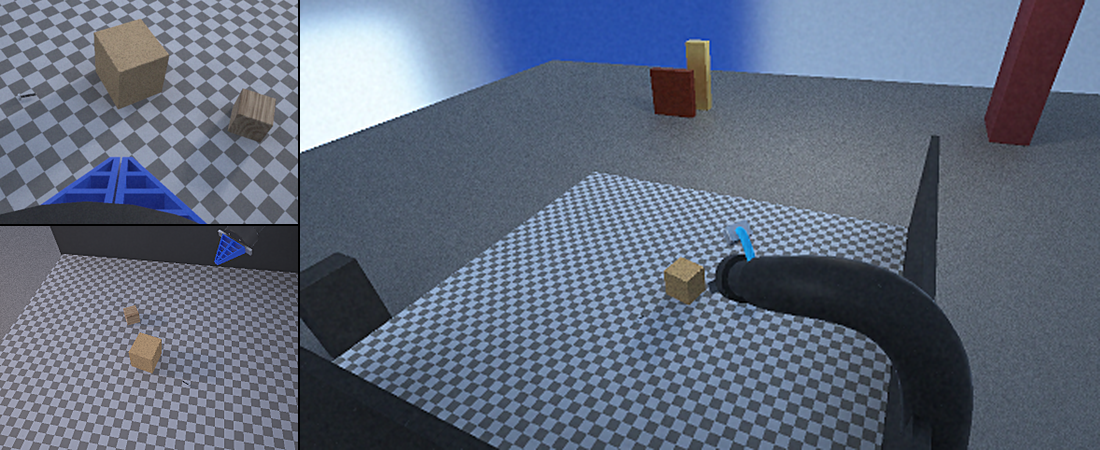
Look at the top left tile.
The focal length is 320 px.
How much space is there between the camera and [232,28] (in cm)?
55.9

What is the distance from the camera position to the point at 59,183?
14.82 inches

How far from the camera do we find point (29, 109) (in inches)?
16.78

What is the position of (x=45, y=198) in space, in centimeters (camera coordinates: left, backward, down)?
(11.7, -36.6, 9.6)

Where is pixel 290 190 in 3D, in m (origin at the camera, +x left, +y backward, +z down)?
(-0.172, -0.400, 0.095)

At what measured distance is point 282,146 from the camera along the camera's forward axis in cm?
43.4

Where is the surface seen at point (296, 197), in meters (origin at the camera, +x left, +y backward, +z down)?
(-0.177, -0.397, 0.102)

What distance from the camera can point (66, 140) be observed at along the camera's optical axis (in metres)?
0.407

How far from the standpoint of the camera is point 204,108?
1.494ft

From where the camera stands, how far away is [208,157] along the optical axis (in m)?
0.414

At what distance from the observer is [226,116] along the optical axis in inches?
17.82

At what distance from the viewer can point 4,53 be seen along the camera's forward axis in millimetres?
476
